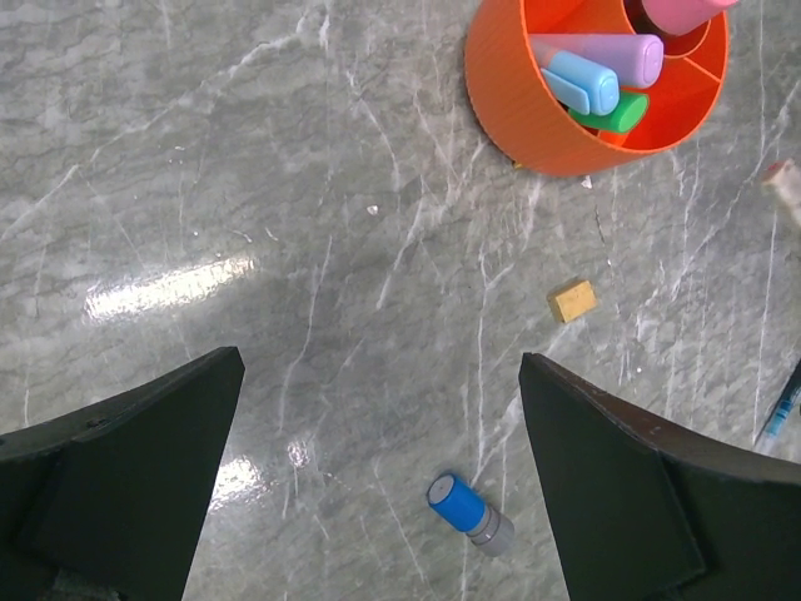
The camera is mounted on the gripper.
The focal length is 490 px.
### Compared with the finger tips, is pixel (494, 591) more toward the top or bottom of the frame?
bottom

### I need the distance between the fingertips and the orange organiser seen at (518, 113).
8.3 inches

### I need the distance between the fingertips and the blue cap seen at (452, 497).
8.3 inches

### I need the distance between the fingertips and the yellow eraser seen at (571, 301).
10.1 inches

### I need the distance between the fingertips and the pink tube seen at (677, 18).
9.2 inches

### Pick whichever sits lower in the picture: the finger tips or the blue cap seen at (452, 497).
the blue cap seen at (452, 497)

